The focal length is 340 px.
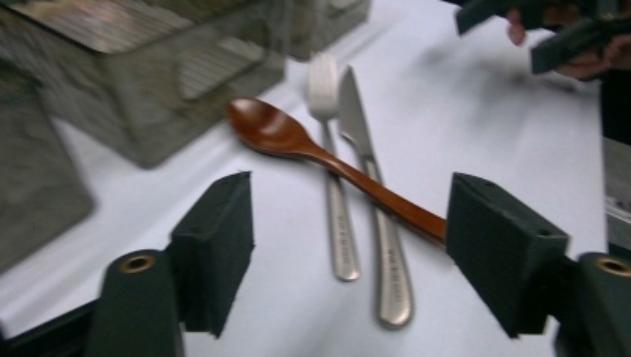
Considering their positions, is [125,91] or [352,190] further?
[352,190]

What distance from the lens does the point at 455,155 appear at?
0.254m

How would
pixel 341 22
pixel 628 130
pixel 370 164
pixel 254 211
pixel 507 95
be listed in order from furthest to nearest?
pixel 628 130 → pixel 341 22 → pixel 507 95 → pixel 370 164 → pixel 254 211

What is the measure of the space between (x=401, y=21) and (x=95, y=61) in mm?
361

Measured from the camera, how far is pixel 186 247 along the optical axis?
0.068m

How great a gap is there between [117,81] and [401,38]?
0.313m

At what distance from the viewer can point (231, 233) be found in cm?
8.1

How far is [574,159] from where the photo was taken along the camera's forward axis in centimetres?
26.4

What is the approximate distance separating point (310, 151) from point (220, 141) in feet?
0.218

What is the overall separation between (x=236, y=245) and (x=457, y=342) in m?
0.131

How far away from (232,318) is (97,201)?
10.6 cm

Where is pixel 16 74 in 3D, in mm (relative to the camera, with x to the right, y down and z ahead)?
(-129, -45, 146)

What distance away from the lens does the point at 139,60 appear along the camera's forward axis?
0.167 m

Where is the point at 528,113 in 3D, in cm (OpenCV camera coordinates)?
(19.6, -6.0, 30.4)

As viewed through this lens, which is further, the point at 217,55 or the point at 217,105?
the point at 217,105

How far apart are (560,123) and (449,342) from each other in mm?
244

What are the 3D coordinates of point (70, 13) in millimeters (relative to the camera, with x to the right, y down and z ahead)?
(-249, -169, 344)

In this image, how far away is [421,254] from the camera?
0.191 meters

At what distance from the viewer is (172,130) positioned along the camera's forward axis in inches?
8.22

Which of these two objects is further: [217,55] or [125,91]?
[217,55]

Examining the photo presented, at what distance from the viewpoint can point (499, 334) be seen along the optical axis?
6.48 inches

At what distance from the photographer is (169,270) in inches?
2.53

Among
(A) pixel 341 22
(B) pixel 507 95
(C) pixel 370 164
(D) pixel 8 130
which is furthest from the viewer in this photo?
(A) pixel 341 22
